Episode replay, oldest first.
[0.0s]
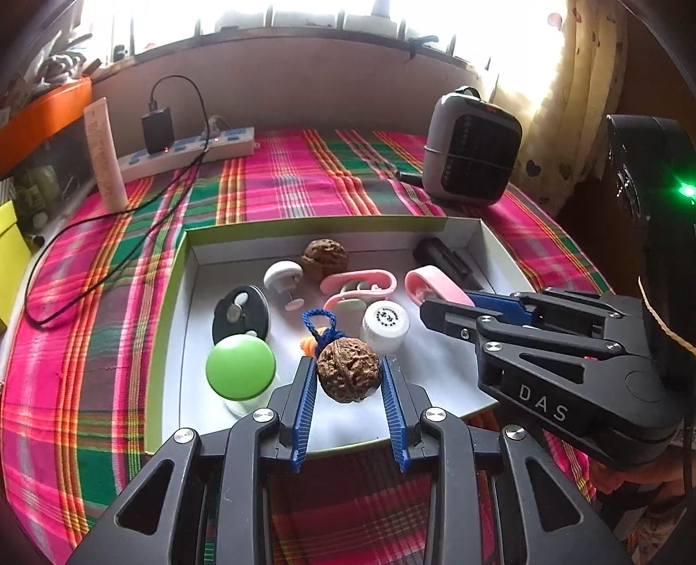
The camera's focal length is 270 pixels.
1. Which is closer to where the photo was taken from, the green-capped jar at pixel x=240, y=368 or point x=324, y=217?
the green-capped jar at pixel x=240, y=368
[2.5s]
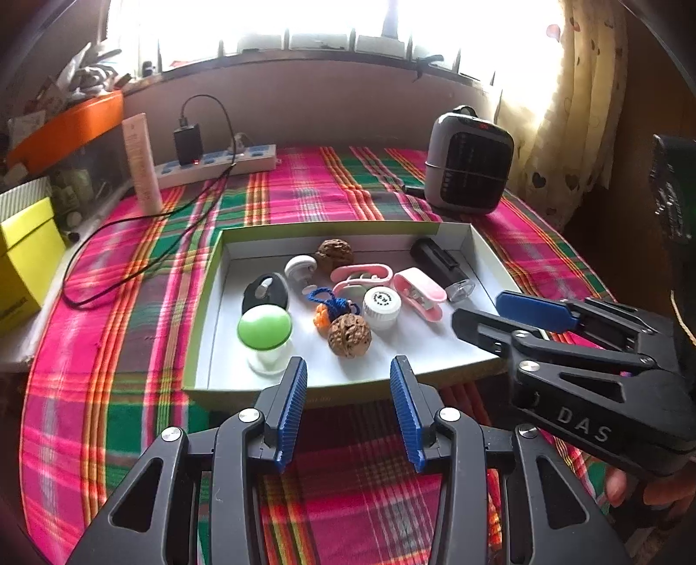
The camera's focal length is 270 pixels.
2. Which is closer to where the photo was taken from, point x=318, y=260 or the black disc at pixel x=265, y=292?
the black disc at pixel x=265, y=292
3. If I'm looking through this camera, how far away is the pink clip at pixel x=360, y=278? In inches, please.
approximately 8.0 inches
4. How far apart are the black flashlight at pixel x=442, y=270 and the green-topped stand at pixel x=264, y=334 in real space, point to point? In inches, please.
approximately 6.0 inches
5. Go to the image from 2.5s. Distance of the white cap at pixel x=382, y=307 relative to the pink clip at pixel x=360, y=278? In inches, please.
approximately 1.2 inches
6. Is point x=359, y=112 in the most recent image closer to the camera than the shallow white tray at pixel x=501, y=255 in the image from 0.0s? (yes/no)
no
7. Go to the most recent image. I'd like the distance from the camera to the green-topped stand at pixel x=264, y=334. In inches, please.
approximately 5.8 inches
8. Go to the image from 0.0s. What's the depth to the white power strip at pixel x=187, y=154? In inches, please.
approximately 11.4 inches
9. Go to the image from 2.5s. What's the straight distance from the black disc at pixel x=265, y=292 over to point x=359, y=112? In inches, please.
approximately 20.2 inches
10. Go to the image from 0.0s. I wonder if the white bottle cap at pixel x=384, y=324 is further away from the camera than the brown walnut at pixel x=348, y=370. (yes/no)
yes
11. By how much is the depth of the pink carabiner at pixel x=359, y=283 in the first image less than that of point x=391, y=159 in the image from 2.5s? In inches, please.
11.7 inches
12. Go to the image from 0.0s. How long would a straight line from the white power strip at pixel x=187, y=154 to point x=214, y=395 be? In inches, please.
approximately 13.3 inches
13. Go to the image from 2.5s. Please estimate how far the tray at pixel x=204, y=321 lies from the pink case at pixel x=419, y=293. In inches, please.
approximately 6.1 inches
